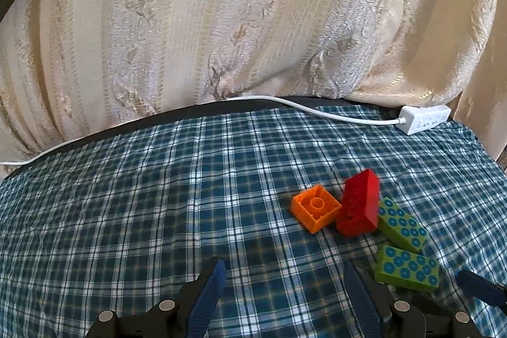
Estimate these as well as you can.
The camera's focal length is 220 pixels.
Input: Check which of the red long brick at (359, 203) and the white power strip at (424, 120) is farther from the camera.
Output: the white power strip
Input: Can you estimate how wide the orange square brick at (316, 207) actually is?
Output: 3.8 centimeters
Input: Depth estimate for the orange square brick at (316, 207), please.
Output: 19.8 centimeters
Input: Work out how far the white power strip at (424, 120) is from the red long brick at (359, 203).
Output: 27.9 centimeters
